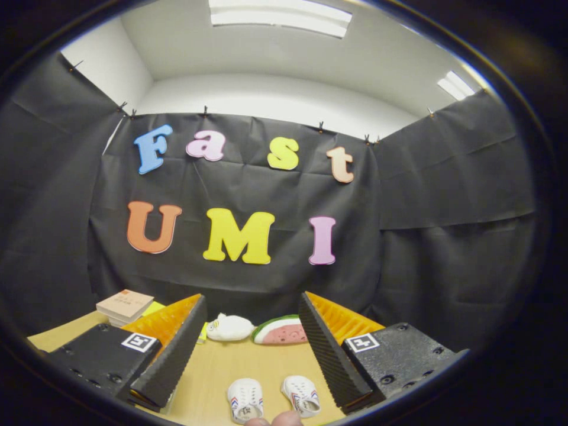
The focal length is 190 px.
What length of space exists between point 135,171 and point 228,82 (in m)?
1.15

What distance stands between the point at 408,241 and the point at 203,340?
112.4 centimetres

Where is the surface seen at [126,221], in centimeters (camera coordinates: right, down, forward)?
(-84.9, 4.9, 77.5)

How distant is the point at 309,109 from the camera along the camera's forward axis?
1.26 meters

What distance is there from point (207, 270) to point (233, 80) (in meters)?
1.71

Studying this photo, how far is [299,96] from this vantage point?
4.219 ft

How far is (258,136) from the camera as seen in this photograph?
108.7 centimetres

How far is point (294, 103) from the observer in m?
1.25

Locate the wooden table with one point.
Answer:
(215, 370)

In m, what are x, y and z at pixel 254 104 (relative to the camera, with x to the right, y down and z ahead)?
(-0.183, -0.915, 1.168)

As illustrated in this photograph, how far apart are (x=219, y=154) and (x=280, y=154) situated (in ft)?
1.18

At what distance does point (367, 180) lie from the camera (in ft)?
3.94

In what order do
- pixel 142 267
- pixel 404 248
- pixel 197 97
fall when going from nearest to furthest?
1. pixel 142 267
2. pixel 404 248
3. pixel 197 97

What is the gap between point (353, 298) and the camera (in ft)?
3.24

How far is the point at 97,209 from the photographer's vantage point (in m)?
0.68

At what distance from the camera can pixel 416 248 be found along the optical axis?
2.698 feet

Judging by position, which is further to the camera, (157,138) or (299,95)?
(299,95)
